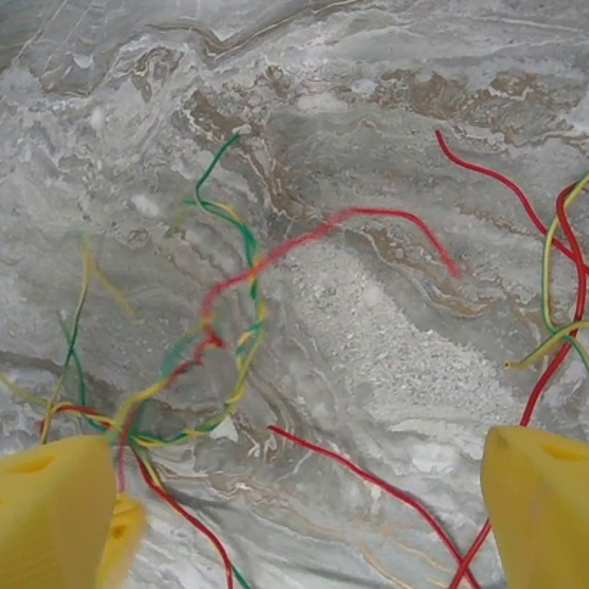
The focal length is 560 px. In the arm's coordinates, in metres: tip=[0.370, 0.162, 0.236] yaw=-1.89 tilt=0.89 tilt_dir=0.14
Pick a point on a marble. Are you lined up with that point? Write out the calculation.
Marble: pixel (542, 29)
Going straight down, the gripper lands at: (512, 438)
Offset right in the image ≈ 0.048 m
Offset up in the image ≈ 0.217 m
Image right, in the arm's axes = (cos(yaw), sin(yaw)) = (cos(-1.89), sin(-1.89)) = (-0.314, -0.949)
Image up, in the arm's axes = (-sin(yaw), cos(yaw)) = (0.949, -0.314)
Move = offset right × image right + offset up × image up = 0.048 × (-0.314, -0.949) + 0.217 × (0.949, -0.314) = (0.191, -0.114) m
New position = tip + move = (0.370, 0.162) + (0.191, -0.114) = (0.561, 0.048) m
Length of the move = √(0.191² + (-0.114)²) = 0.222 m
Lined up (within 0.02 m)? 0.222 ≥ 0.02, so no
